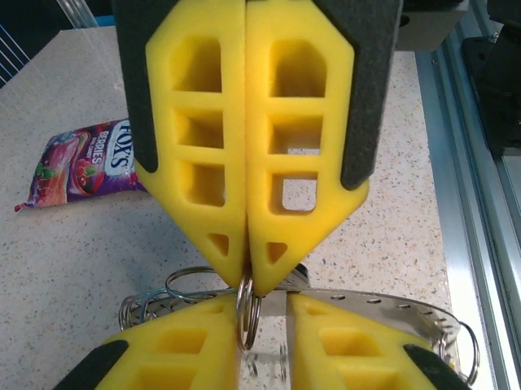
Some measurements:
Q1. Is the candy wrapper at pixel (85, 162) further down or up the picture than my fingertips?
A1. Up.

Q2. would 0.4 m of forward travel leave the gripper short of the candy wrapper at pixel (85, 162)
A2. No.

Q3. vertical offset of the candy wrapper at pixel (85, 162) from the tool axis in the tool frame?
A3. 0.059 m down.

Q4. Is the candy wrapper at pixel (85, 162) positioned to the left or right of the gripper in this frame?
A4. Left.

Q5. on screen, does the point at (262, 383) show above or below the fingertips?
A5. Below.

